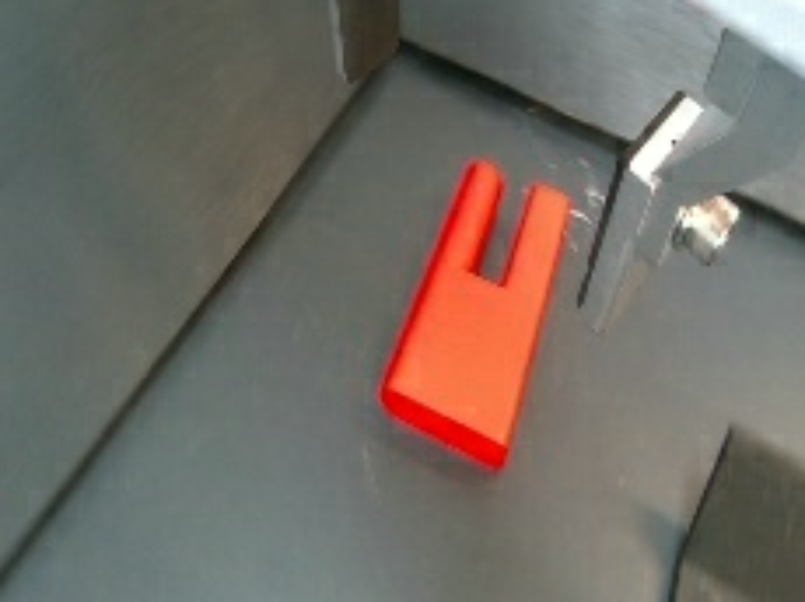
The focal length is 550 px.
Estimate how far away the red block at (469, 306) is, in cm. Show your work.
True span ≈ 4.9 cm
Edge pixels: (422, 289), (537, 332)
Apparent span = √((537 - 422)² + (332 - 289)²) = 123 px
Depth = focal length · true span / apparent span = 550 · 4.9 / 123 = 21.9 cm
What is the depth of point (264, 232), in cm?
26.4
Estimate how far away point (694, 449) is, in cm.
22.1
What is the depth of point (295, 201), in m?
0.27
